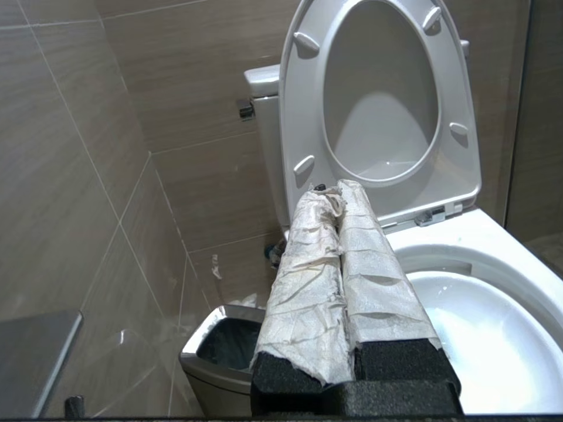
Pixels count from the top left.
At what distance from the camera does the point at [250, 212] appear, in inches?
43.2 inches
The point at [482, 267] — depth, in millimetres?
680 millimetres
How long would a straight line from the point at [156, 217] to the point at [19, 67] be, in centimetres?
48.3 centimetres
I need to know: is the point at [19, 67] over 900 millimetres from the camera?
Nope
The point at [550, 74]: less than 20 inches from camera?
Nope
